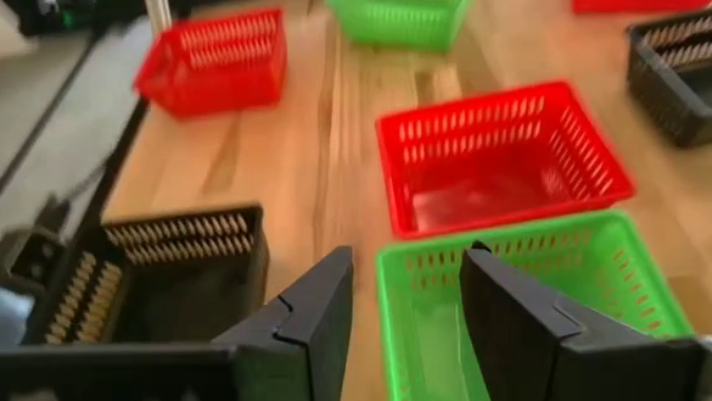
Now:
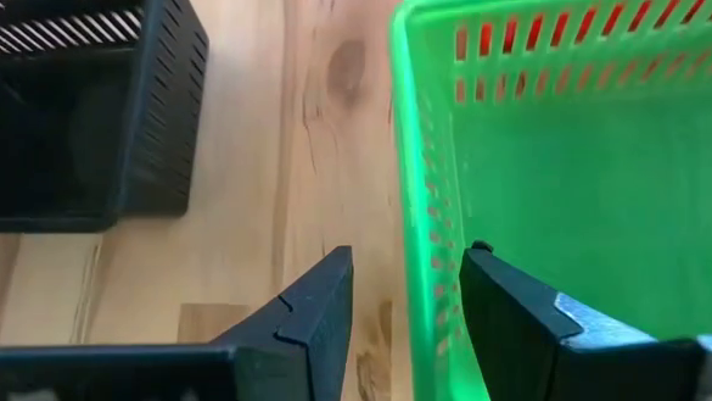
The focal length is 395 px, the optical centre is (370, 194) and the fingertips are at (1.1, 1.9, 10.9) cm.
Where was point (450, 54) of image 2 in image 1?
[410, 267]
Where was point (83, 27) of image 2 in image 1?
[199, 249]
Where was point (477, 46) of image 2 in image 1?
[427, 262]
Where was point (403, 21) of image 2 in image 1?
[381, 259]
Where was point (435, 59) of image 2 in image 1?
[400, 270]
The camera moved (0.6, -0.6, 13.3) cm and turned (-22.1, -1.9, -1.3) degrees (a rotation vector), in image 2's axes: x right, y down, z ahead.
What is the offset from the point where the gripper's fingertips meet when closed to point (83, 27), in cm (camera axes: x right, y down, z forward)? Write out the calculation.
Match in image 1: (199, 249)
Lens distortion: small
With the camera's turn undone = (199, 249) rotated by (22.1, 1.9, 1.3) degrees = (211, 91)
Disparity in x = 211 - 83 = 128 px
Pixels from centre = 211 - 370 = -159 px
Depth = (focal length · move right - pixels from centre · move ahead) / disparity = (395 · 0.6 - (-159) · 13.3) / 128 = (237 - (-2114.7)) / 128 = 2351.7 / 128 = 18.4 cm
Right of the camera ≈ -13.6 cm
Down from the camera ≈ -7.9 cm
From the fingertips = (right, down, depth) - fingertips = (-13.6, -7.9, 18.4) - (1.1, 1.9, 10.9) = (-14.7, -9.8, 7.5) cm
Between the fingers? no
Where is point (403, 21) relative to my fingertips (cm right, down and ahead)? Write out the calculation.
Match in image 1: (381, 259)
Lens distortion: small
With the camera's turn undone = (381, 259) rotated by (22.1, 1.9, 1.3) degrees = (395, 105)
Disparity in y = 105 - 21 = 84 px
Pixels from centre = 105 - 194 = -89 px
Depth = (focal length · move down - pixels from centre · move ahead) / disparity = (395 · (-0.6) - (-89) · 13.3) / 84 = (-237 - (-1183.7)) / 84 = 946.7 / 84 = 11.3 cm
Right of the camera = (x - centre x) · depth / focal length = (403 - 370) · 11.3 / 395 = 0.9 cm
Down from the camera = (y - centre y) · depth / focal length = (21 - 194) · 11.3 / 395 = -4.9 cm
From the fingertips = (right, down, depth) - fingertips = (0.9, -4.9, 11.3) - (1.1, 1.9, 10.9) = (-0.2, -6.8, 0.4) cm
Between the fingers? no
